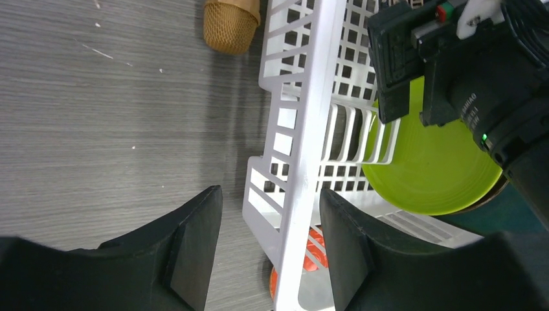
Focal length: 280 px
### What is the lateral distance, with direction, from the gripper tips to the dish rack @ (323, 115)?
About 32 millimeters right, I think.

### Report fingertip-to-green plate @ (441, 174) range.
225 millimeters away.

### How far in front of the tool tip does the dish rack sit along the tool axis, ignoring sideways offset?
Roughly 40 millimeters.

